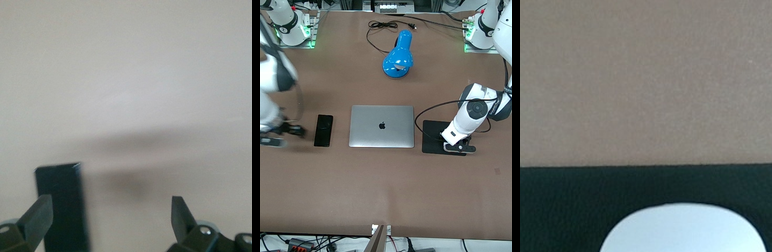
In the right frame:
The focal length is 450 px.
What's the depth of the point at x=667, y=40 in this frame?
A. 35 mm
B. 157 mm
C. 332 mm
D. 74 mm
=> B
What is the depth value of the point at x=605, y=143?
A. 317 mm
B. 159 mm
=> B
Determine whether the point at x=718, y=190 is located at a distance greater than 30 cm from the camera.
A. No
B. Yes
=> A
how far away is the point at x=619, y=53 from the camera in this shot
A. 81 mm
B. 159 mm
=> B
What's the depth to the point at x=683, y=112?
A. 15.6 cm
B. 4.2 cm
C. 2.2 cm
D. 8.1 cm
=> A
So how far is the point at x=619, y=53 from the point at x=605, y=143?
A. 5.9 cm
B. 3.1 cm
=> B
